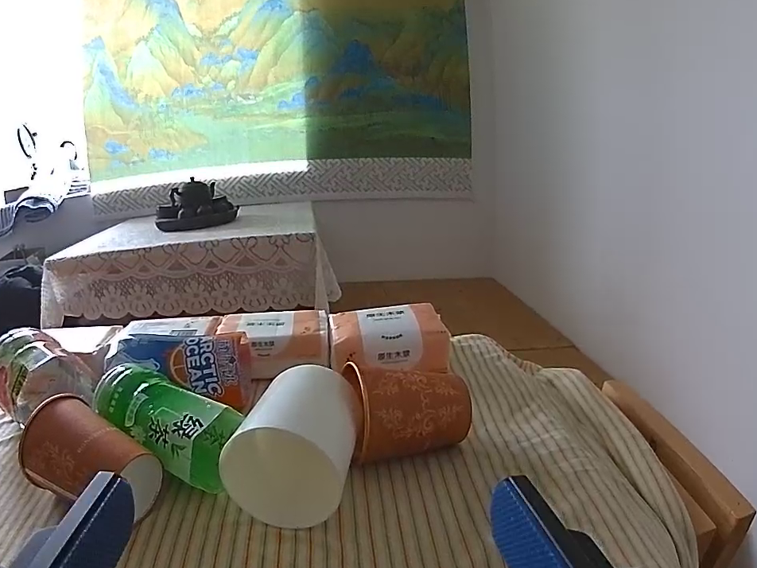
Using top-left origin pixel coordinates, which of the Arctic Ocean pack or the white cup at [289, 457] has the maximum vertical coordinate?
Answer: the white cup
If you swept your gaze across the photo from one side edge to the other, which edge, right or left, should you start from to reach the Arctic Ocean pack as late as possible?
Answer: right
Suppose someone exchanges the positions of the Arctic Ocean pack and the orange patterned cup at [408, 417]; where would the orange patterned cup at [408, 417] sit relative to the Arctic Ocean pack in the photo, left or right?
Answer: left
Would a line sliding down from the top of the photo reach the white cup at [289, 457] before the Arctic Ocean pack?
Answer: no
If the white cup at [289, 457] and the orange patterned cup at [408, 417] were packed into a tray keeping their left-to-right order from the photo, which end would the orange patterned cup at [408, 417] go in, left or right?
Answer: right
